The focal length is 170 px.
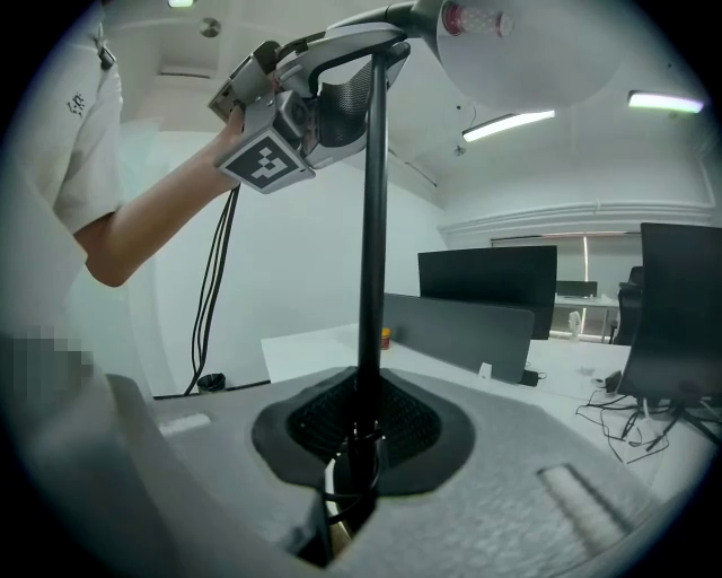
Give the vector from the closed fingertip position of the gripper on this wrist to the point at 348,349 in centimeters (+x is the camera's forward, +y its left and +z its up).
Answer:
(69.3, 7.2, -26.3)

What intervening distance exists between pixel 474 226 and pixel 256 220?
3.405 m

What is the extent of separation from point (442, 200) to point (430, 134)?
1513 millimetres

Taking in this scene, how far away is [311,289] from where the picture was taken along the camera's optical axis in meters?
1.670

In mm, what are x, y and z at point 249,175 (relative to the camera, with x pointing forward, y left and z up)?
(117, 99, 95)

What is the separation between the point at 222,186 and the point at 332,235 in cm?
175.6

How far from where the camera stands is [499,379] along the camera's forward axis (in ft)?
1.475

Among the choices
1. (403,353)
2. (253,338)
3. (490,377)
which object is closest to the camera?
(490,377)

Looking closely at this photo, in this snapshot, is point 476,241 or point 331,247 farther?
point 476,241

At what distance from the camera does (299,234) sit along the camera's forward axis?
1.593m

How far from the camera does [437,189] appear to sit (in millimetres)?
3403

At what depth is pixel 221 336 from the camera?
1.174 metres

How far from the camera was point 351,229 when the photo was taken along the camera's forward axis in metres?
1.948

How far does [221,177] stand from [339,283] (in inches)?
68.92

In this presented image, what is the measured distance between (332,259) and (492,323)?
62.39 inches

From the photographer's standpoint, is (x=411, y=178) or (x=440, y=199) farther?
(x=440, y=199)

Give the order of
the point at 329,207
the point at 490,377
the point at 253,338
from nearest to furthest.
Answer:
the point at 490,377 < the point at 253,338 < the point at 329,207

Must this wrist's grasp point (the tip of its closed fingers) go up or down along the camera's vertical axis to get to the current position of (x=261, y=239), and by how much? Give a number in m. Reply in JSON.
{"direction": "up", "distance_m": 0.459}

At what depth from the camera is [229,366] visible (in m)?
1.191

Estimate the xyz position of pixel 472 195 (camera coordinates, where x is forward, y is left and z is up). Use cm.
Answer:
(281.9, -213.4, 175.6)

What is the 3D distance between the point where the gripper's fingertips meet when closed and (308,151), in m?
0.178

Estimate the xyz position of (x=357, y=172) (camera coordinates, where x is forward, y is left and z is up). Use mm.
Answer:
(2024, 94, 1494)

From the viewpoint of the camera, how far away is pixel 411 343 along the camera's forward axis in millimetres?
771

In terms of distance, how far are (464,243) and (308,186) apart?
318.3 cm

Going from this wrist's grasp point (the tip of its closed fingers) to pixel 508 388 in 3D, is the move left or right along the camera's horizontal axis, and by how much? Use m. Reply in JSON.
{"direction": "right", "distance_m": 0.471}

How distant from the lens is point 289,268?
5.050 feet

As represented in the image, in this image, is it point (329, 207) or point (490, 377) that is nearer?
point (490, 377)
